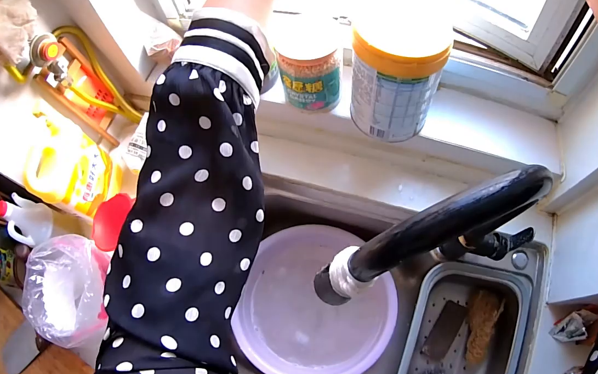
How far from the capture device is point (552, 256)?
1.608ft

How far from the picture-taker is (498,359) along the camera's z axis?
50.8 cm

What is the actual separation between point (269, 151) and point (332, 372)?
45.2 centimetres

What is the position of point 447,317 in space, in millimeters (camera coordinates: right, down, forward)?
(297, 267, 598)

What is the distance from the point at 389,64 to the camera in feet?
1.168

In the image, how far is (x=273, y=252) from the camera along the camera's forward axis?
0.720 m

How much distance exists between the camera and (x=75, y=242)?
1.465ft

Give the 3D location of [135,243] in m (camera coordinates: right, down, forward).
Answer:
(-0.098, 0.034, 0.182)

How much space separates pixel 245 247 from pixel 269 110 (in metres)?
0.411

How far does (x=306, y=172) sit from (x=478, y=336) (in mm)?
464

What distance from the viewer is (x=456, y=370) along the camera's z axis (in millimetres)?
556

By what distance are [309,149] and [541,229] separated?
18.82 inches

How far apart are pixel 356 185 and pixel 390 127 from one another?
152mm

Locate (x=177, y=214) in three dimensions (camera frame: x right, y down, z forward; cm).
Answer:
(-7.3, 1.7, 19.1)

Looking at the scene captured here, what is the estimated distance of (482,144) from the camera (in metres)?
0.508

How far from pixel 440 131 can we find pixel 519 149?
0.512 ft

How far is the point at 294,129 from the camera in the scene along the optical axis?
0.593 metres

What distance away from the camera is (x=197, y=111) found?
0.201 metres
